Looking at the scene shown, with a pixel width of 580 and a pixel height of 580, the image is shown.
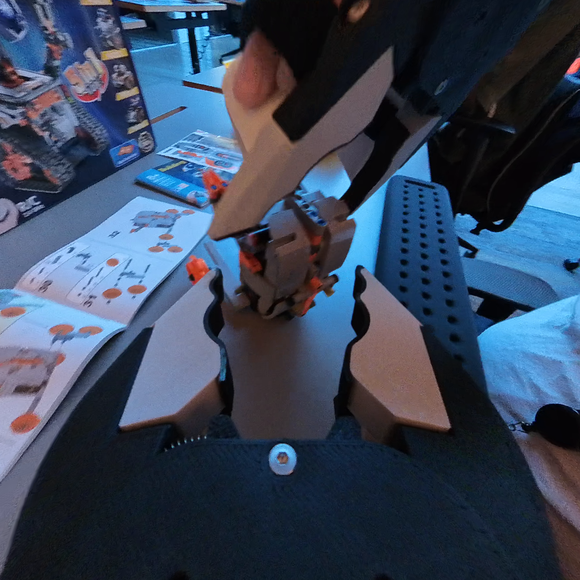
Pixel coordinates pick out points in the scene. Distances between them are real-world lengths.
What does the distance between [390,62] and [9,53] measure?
0.379 m

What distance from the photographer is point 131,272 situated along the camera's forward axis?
10.02 inches

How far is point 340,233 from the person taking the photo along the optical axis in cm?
15.2

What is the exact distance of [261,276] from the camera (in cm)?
17.0

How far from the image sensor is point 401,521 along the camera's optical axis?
42mm

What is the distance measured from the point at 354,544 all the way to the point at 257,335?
19.4 centimetres

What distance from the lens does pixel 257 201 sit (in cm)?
10.8

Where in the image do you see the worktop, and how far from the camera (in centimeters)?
(282, 361), 21.5 centimeters

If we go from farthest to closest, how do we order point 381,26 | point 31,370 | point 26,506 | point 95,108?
point 95,108 → point 31,370 → point 381,26 → point 26,506

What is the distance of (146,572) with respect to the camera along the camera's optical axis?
3.7 centimetres

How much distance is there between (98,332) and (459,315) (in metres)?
0.329

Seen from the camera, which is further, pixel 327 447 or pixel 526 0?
pixel 526 0

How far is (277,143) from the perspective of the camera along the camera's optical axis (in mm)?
90

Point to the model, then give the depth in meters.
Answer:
(291, 263), 0.147 meters

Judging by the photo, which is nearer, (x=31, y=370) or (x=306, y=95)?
(x=306, y=95)

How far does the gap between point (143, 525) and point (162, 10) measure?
2.805 metres

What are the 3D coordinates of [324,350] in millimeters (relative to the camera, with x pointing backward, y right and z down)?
(-225, 32, 56)

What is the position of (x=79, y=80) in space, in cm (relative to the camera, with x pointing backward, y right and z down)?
(-29.8, -25.8, -25.6)

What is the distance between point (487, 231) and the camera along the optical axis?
5.359ft
